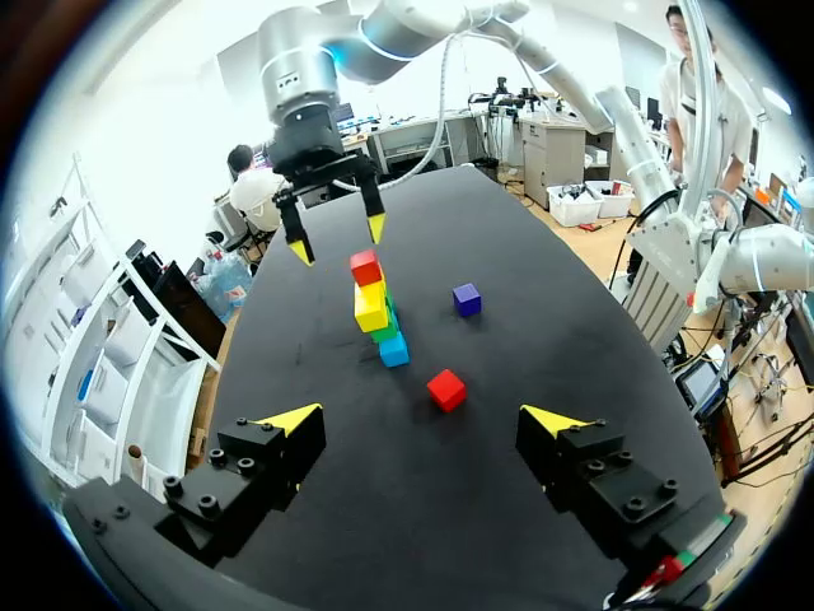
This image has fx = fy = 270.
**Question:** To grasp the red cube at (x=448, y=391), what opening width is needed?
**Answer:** approx. 3.4 centimeters

